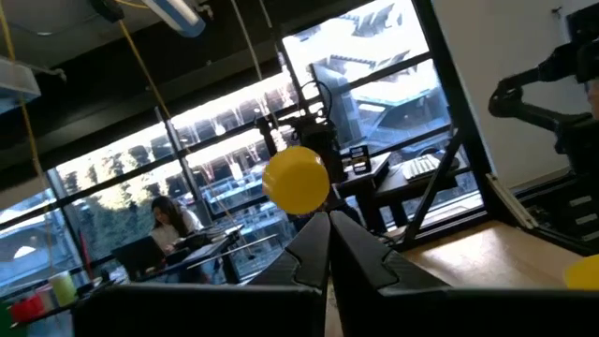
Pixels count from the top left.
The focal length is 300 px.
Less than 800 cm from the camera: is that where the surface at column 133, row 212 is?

Yes.

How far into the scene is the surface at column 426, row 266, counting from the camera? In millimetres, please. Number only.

653

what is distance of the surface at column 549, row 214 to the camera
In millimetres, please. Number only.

724

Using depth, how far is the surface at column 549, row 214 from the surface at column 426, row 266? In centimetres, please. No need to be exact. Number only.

35

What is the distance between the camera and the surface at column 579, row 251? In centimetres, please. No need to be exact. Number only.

50

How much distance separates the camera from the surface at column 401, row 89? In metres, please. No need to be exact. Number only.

3.23

